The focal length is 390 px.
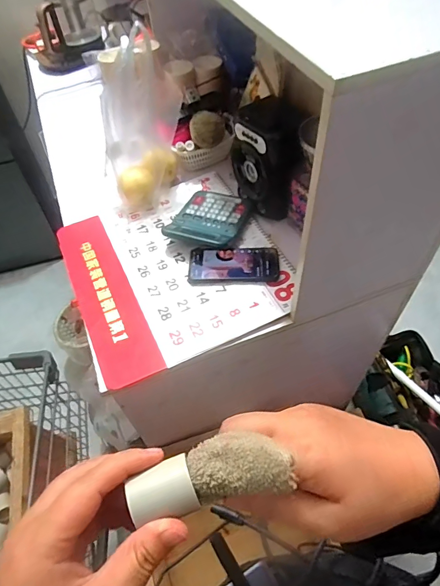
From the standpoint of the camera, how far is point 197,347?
2.137ft

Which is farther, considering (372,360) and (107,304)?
(372,360)

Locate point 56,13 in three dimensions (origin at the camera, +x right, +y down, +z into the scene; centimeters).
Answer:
(-52.6, -89.7, 126.9)

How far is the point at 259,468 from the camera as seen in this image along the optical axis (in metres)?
0.21

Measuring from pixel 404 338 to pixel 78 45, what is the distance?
1509 millimetres

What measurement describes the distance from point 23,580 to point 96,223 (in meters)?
0.76

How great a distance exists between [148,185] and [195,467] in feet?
2.30

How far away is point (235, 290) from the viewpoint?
71.2 cm

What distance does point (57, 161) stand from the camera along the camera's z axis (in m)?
1.01

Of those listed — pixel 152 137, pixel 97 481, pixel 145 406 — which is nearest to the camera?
pixel 97 481

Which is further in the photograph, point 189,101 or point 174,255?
point 189,101

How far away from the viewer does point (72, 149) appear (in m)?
1.03

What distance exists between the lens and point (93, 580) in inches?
7.39

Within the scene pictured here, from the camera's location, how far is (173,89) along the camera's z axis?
0.96 m

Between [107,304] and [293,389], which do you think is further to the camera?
[293,389]

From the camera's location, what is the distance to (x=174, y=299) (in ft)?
2.33

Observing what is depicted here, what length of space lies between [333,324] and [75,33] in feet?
4.30

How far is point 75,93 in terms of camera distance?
1.21 meters

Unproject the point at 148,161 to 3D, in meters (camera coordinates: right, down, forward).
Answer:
(-0.152, -0.277, 0.830)

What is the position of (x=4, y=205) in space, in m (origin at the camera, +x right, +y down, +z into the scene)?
(-0.933, -0.380, 1.694)

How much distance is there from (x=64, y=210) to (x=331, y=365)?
0.95m

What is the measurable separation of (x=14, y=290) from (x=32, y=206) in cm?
39.9

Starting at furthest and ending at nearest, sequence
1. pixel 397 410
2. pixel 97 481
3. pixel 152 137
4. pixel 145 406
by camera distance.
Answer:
pixel 397 410, pixel 152 137, pixel 145 406, pixel 97 481
